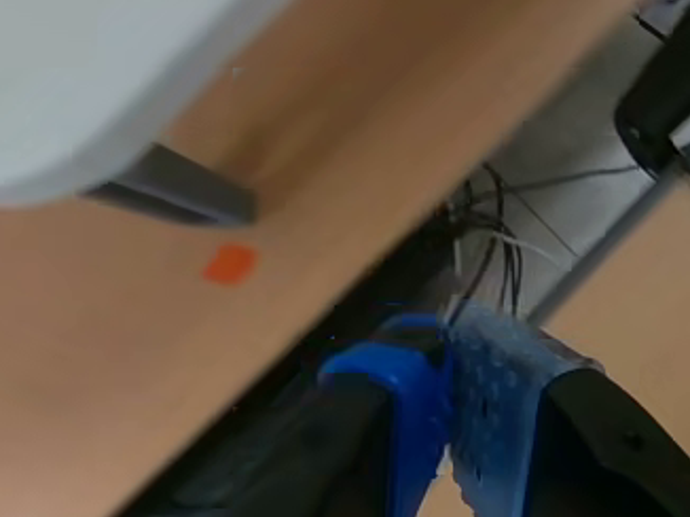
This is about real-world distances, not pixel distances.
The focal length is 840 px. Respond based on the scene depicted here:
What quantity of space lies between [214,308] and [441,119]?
0.147 meters

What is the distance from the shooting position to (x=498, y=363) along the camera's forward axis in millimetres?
114

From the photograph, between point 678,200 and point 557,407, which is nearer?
point 557,407

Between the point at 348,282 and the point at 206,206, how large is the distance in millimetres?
100

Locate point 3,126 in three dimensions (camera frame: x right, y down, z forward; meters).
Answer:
(-0.081, -0.031, 0.202)

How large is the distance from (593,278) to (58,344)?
0.275m

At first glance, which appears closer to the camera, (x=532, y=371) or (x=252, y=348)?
(x=532, y=371)

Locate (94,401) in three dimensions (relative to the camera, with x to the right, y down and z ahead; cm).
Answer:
(-13.2, 7.6, 43.7)

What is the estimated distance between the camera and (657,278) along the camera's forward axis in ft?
1.221

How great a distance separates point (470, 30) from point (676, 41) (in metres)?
0.097

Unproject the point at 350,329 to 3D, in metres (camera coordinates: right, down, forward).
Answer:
(0.004, 0.050, 0.576)

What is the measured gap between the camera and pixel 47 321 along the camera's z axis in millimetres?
442

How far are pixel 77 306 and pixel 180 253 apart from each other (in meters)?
0.063

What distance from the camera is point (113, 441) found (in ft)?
1.427

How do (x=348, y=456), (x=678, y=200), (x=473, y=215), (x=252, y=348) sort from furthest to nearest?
1. (x=473, y=215)
2. (x=252, y=348)
3. (x=678, y=200)
4. (x=348, y=456)

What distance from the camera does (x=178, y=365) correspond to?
0.430 meters

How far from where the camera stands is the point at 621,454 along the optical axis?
0.087 meters

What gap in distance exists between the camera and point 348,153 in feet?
1.370

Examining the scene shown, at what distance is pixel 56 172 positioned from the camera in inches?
8.21

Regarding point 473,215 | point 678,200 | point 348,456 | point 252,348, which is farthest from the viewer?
point 473,215

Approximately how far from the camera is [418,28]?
1.359 feet

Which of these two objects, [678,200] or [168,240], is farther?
[168,240]

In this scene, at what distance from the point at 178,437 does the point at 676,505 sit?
1.244 ft
